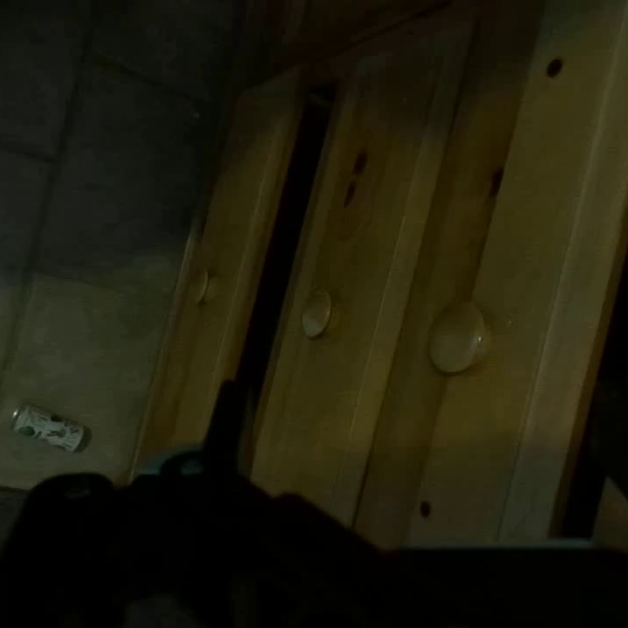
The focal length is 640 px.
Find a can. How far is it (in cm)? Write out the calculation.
Position in the image: (50, 426)
Opposite edges: (12, 414), (88, 442)
Span in the image = sqrt((88 - 12)^2 + (442 - 414)^2) = 81 px
Actual span: about 11.6 cm
Distance = focal length * actual span / span in the image = 640 * 11.6 / 81 = 91.7 cm
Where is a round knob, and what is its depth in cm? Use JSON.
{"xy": [458, 338], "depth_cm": 42.2}
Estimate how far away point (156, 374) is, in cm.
91.2
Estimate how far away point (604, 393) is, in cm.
15.6
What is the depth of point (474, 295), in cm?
42.3
